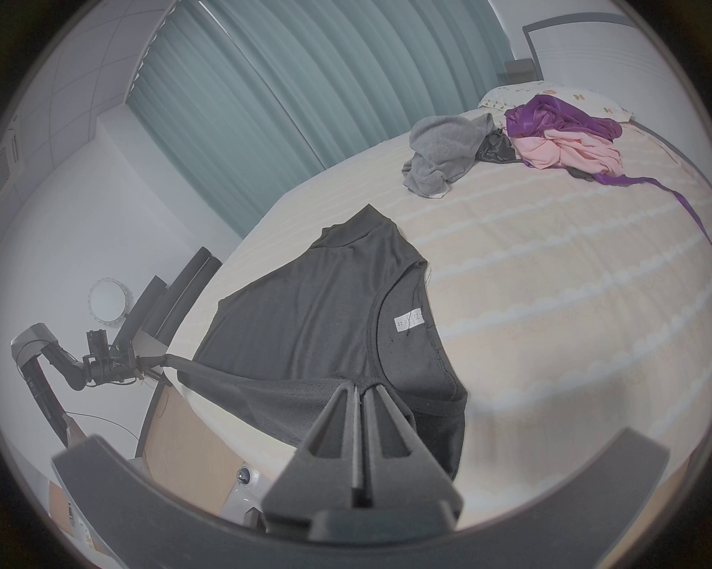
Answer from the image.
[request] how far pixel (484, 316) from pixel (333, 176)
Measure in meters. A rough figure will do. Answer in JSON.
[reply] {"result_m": 0.98}
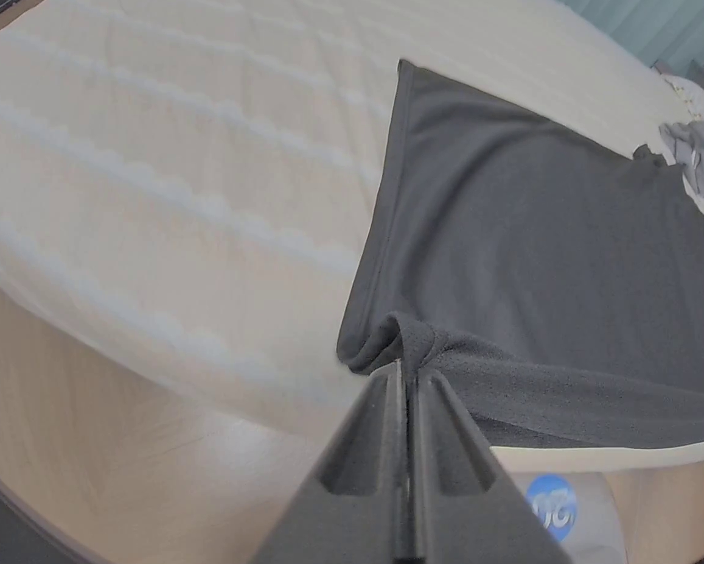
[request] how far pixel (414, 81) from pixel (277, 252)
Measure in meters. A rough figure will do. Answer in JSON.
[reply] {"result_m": 0.23}
